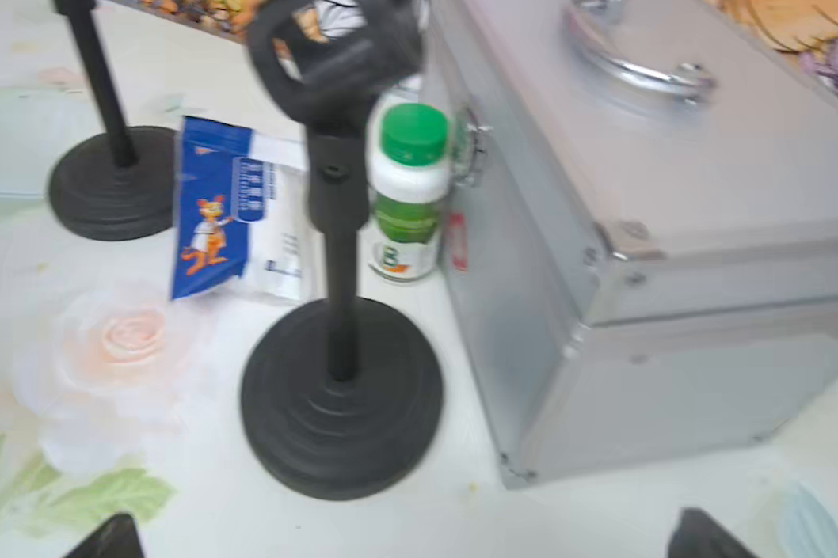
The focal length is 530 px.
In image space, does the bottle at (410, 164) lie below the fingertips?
No.
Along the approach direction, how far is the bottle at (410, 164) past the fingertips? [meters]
Roughly 0.227 meters ahead of the tips.
